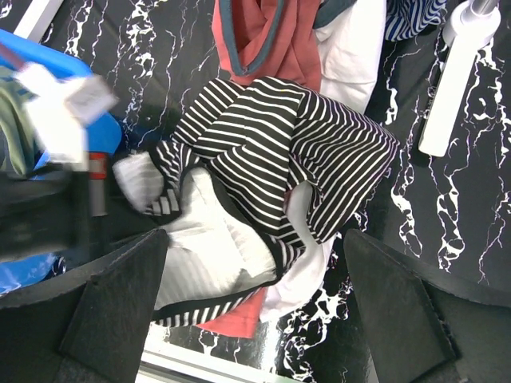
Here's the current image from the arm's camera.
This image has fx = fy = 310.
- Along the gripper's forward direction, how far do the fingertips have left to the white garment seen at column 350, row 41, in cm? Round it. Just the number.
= 21
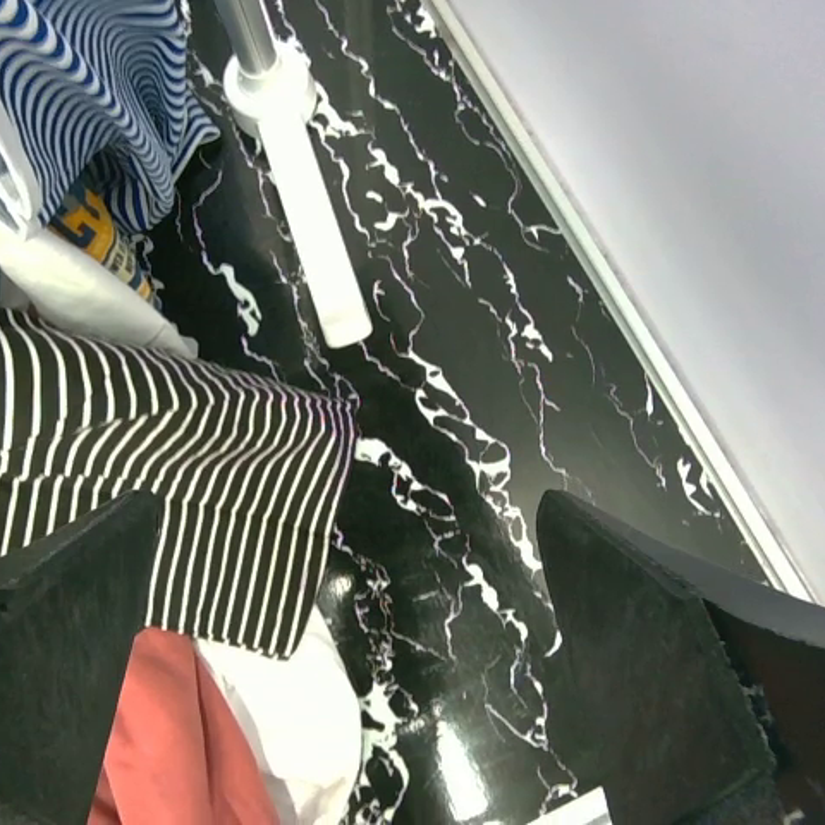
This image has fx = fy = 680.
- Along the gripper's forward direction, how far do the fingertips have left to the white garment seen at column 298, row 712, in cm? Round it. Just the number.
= 4
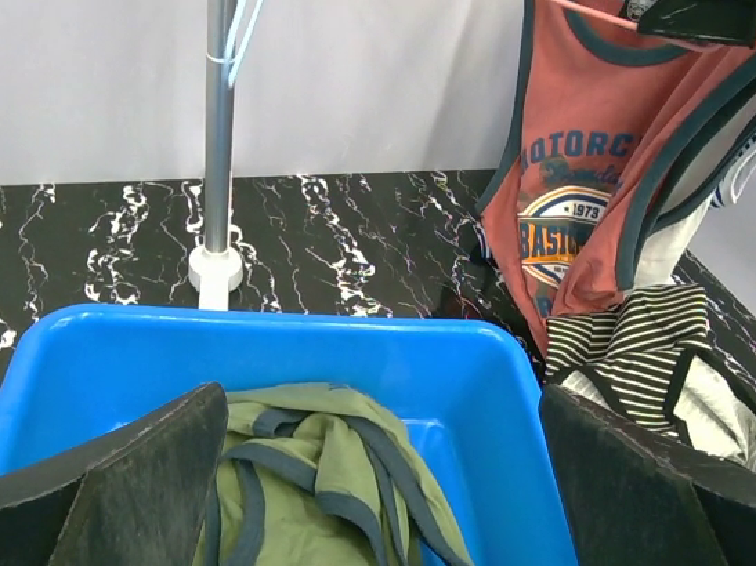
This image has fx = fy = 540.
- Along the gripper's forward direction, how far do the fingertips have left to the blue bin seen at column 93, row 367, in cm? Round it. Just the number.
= 16
